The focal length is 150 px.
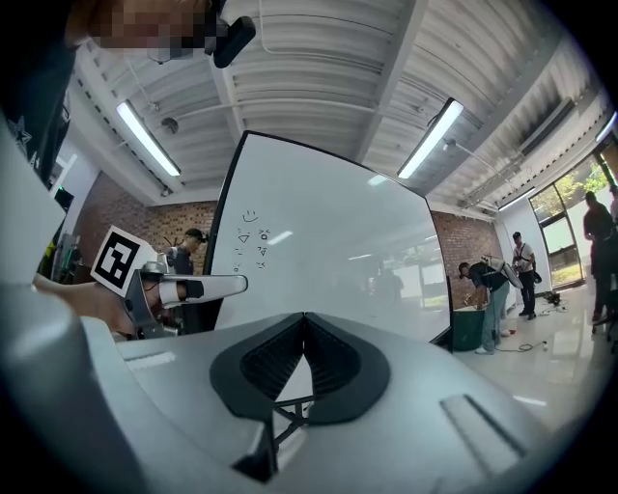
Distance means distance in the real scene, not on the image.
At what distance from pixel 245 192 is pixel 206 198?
1.99 m

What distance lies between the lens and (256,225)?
1.227 ft

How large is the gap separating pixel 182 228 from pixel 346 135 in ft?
7.64

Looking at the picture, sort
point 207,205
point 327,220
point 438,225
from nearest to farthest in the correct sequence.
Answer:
point 327,220, point 207,205, point 438,225

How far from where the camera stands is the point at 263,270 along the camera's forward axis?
353 millimetres

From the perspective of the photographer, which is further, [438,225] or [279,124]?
[438,225]

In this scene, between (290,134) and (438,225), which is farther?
(438,225)

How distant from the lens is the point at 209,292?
13.1 cm

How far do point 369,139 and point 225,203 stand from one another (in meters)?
1.78

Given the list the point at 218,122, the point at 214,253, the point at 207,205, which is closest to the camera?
the point at 214,253

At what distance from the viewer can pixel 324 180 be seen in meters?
0.50

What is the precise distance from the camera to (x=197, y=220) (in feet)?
5.36

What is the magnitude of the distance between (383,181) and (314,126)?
4.001 feet

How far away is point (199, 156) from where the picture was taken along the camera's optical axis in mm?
1483

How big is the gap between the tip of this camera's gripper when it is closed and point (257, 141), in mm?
577

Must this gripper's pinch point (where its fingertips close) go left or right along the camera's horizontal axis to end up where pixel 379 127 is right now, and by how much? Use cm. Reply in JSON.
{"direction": "right", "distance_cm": 77.7}

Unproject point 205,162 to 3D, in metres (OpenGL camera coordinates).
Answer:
(-1.441, 1.126, -1.587)

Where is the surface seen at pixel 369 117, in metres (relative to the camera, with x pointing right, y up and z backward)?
(0.614, 1.329, -1.170)

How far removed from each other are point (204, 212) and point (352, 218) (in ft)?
6.59

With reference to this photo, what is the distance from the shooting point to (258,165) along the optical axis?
1.383 feet

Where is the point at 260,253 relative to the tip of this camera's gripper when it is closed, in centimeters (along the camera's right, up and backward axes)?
(-12.1, 3.1, -25.4)

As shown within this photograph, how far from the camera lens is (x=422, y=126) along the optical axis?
3.732ft

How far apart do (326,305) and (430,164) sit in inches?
96.74

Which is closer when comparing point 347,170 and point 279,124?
point 347,170

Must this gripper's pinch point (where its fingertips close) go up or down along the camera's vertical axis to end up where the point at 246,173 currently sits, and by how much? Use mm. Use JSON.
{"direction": "up", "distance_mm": 272}

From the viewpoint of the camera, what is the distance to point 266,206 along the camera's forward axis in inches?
15.70

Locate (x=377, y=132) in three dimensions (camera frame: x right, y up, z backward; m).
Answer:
(0.755, 1.270, -1.328)
